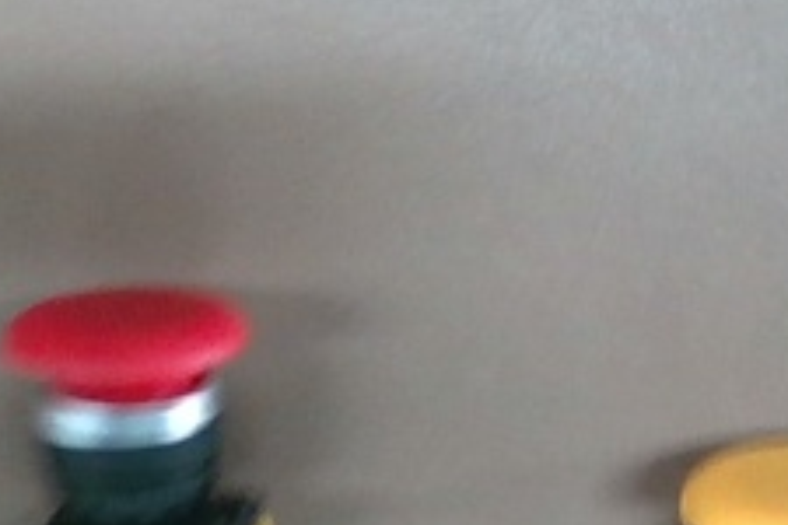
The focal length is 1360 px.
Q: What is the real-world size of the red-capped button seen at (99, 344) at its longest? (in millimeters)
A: 38
